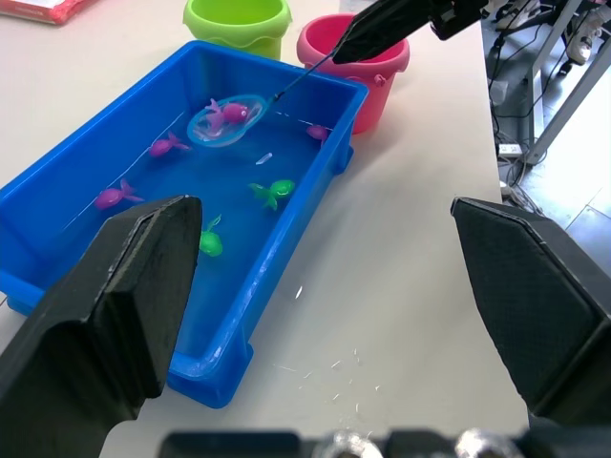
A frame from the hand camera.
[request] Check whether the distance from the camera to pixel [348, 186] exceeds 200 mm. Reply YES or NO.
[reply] YES.
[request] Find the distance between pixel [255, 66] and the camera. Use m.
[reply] 0.361 m.
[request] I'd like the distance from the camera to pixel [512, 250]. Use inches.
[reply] 2.9 in.
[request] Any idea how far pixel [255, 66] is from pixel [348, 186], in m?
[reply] 0.147 m.
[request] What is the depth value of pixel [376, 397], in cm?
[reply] 25.3 cm.
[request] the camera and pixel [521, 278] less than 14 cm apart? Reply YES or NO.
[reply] YES.
